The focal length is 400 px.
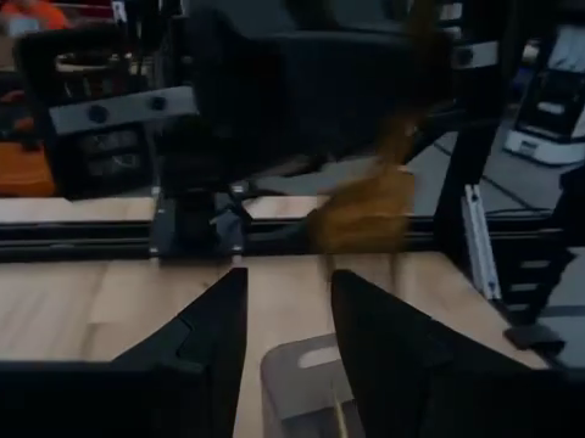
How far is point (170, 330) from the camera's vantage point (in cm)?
6.7

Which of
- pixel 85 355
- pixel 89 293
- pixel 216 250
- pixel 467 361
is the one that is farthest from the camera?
pixel 216 250

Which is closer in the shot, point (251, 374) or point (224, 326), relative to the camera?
point (224, 326)

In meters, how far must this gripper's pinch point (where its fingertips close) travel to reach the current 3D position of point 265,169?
0.044

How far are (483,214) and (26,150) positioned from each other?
2443 mm

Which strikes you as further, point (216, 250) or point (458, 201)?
point (458, 201)

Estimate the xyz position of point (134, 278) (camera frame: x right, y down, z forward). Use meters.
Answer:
(-0.197, 0.073, 0.476)

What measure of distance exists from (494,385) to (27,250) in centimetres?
56.8

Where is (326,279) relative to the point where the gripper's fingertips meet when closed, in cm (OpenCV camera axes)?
(4.1, 5.7, 40.3)

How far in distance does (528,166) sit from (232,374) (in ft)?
11.594

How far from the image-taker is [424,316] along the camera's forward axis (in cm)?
7.7

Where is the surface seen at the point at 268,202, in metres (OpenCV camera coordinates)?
(-0.042, -0.028, 0.676)

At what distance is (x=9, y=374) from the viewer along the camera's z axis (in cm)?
3.3

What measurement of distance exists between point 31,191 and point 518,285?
2548 mm

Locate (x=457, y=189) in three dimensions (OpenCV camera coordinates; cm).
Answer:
(22.2, -4.1, 55.4)

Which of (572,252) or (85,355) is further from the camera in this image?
(572,252)

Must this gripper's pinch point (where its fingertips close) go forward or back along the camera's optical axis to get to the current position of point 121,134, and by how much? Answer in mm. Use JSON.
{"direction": "forward", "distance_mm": 36}

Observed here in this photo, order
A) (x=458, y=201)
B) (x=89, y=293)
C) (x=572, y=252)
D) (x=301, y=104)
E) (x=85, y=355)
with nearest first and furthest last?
(x=301, y=104) < (x=85, y=355) < (x=89, y=293) < (x=458, y=201) < (x=572, y=252)

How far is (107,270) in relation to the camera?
482 mm

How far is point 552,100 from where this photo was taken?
9.923 feet

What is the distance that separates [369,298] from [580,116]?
355.6cm

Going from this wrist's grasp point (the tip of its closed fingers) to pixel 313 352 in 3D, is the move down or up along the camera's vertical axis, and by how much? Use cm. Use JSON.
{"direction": "down", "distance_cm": 8.6}

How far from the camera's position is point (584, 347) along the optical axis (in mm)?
1470

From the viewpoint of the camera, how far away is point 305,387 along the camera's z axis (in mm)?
323

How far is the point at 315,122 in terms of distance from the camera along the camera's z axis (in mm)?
112

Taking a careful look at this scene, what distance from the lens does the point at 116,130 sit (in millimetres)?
144

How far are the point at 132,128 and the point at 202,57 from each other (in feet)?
0.138
